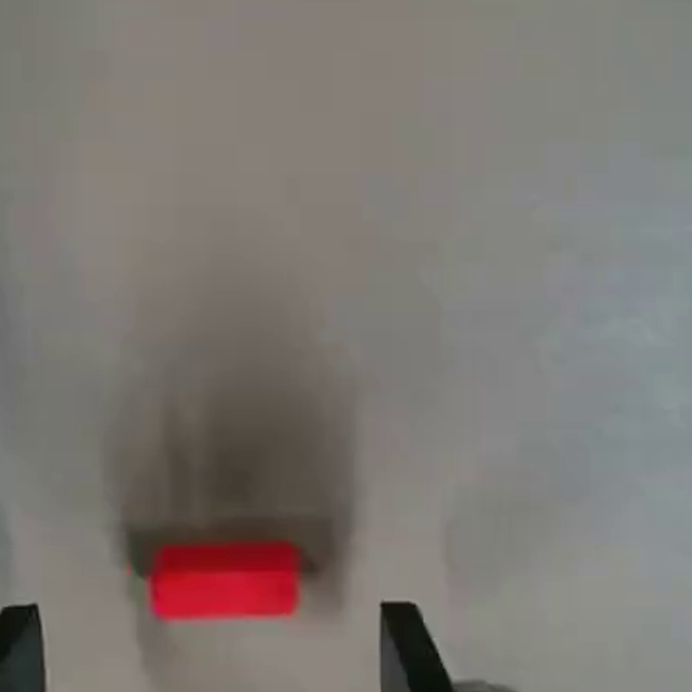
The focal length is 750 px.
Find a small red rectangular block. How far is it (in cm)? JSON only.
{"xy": [223, 580], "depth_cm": 16.1}
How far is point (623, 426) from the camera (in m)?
0.158
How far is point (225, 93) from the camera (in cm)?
14.5
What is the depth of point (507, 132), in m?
0.145
